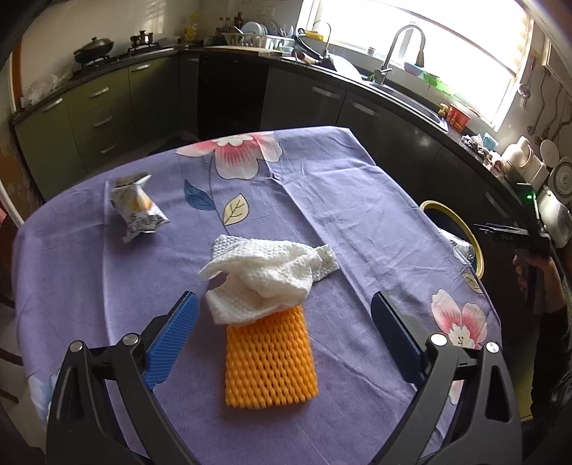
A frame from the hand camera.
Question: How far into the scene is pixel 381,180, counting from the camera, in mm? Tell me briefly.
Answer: 364 mm from the camera.

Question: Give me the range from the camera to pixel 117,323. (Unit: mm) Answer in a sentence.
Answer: That's 146 mm.

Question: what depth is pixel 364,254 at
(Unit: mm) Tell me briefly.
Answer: Around 252 mm.

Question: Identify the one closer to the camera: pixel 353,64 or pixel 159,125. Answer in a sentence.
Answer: Pixel 353,64 is nearer.

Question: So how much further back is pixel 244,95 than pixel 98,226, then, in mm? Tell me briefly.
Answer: Approximately 793 mm.

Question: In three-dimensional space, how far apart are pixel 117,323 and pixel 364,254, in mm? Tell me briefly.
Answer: approx 276 mm

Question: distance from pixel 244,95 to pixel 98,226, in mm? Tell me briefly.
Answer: Close to 1073 mm.

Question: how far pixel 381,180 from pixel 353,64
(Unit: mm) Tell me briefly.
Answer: Straight line: 1146 mm.

